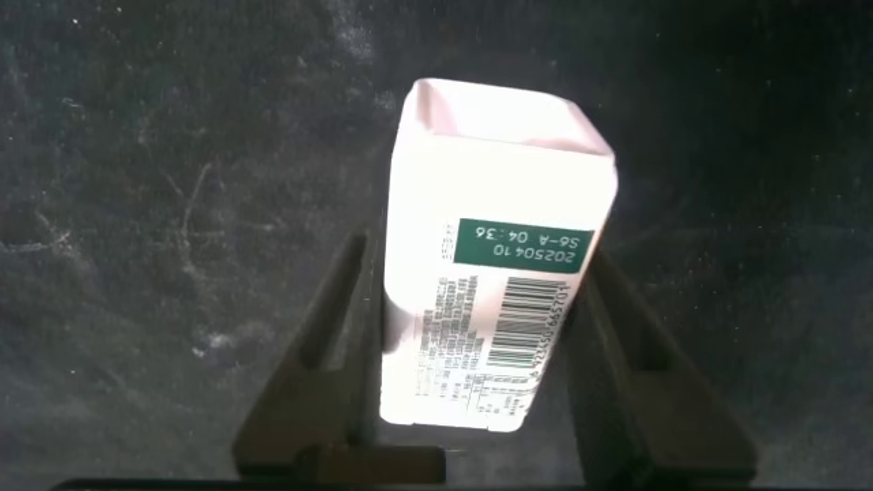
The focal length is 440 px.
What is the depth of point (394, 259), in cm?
10.0
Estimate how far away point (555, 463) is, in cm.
20.4
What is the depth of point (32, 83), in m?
0.109
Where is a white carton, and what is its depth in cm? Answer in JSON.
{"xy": [505, 182], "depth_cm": 8.7}
